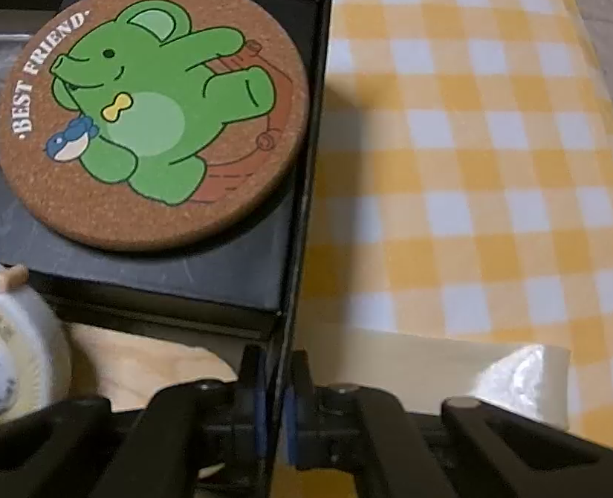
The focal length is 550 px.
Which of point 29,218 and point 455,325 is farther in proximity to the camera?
point 455,325

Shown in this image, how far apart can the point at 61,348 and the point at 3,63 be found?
0.394ft

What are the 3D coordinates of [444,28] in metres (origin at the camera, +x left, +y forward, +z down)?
(-0.067, 0.244, -0.104)

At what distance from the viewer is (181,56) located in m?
0.159

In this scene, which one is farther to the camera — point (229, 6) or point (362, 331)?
point (362, 331)

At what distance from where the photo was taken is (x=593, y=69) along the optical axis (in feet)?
0.832

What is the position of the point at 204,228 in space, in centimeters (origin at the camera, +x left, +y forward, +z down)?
(2.7, 14.4, -0.5)

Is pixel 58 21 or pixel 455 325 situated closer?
pixel 58 21

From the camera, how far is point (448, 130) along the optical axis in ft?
0.753

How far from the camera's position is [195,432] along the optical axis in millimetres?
86

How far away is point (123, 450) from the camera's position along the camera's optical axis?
0.071 m

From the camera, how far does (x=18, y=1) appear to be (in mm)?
193

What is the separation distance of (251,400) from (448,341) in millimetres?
121

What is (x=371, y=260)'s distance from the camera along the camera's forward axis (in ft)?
0.686

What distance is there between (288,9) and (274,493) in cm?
16.4

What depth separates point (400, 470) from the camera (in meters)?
0.069

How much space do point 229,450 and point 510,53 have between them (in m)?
0.232

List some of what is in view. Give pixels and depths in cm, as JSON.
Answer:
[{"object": "green bear coaster", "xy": [154, 111], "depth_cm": 15.3}]
